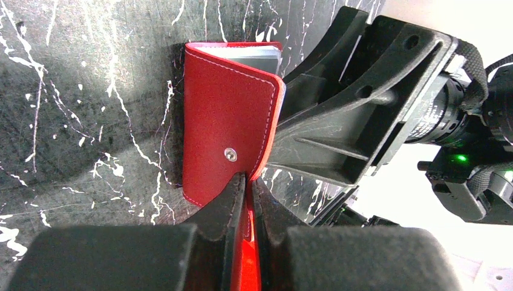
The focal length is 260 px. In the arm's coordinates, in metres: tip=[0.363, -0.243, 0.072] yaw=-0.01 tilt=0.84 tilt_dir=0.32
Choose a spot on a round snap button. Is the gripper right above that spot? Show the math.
Round snap button: pixel (230, 154)
Where the gripper would land: (187, 139)
Offset right in the image: about -0.002 m
Offset up in the image: about 0.014 m (measured in the arm's xy plane; from this camera angle, the point appears below the landing spot)
Image right, in the arm's axes = (cos(yaw), sin(yaw)) = (cos(-0.01), sin(-0.01)) = (1.000, -0.010)
Image up, in the arm's axes = (-sin(yaw), cos(yaw)) = (0.010, 1.000)
Move = offset right * image right + offset up * image up = -0.002 * (1.000, -0.010) + 0.014 * (0.010, 1.000) = (-0.002, 0.014) m
Target = tip + move = (0.363, -0.243) + (-0.002, 0.014) = (0.361, -0.229) m
Length of the move = sqrt((-0.002)^2 + 0.014^2) = 0.014 m
Lined up (within 0.02 m)? 0.014 < 0.02, so yes
